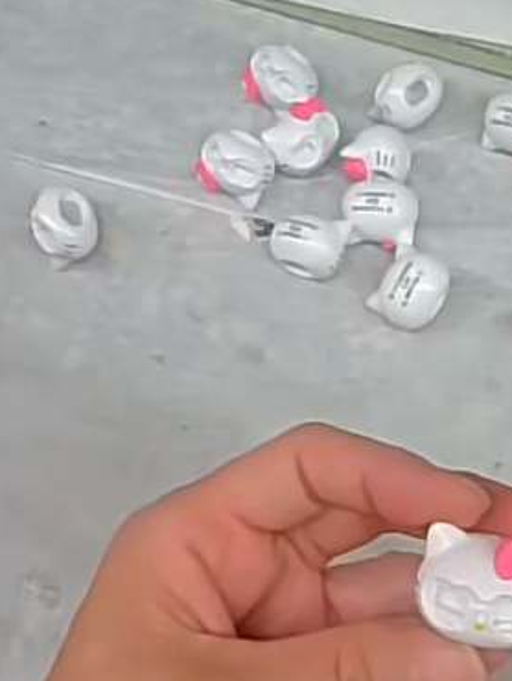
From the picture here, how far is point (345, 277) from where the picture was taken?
35.6cm

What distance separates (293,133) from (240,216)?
0.115ft

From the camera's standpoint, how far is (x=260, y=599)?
8.90 inches

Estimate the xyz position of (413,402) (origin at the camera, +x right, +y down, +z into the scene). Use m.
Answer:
(0.053, 0.021, 0.338)

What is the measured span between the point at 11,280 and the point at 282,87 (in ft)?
0.38

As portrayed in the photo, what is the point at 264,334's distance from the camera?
35.1 cm

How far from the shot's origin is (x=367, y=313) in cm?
35.1

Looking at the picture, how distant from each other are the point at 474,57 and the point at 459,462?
151mm

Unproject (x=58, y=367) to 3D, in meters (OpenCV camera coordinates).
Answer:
(-0.065, 0.009, 0.350)

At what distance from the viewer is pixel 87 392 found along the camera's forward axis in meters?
0.34

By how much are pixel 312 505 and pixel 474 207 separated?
177 millimetres

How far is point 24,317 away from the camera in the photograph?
358 mm

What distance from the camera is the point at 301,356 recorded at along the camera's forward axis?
0.35 metres

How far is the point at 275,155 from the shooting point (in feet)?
1.17

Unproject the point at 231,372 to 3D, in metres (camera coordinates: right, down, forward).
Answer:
(-0.008, 0.011, 0.347)

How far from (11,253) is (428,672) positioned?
0.753 ft

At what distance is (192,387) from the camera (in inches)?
13.58

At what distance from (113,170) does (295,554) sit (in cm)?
19.3
